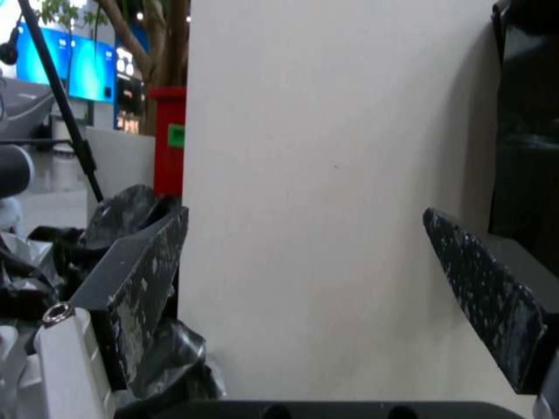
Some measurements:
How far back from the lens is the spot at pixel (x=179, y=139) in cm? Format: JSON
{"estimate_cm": 67.4}

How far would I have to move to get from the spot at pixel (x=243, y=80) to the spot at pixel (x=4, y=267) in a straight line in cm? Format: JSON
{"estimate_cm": 38.4}

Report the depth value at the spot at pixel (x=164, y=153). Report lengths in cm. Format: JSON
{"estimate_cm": 68.3}

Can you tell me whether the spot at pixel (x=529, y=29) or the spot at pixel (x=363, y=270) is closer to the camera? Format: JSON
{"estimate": "spot at pixel (x=529, y=29)"}

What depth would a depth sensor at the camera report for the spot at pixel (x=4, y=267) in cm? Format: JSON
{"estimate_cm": 35.6}

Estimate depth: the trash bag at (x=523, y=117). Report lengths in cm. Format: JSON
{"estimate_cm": 31.9}

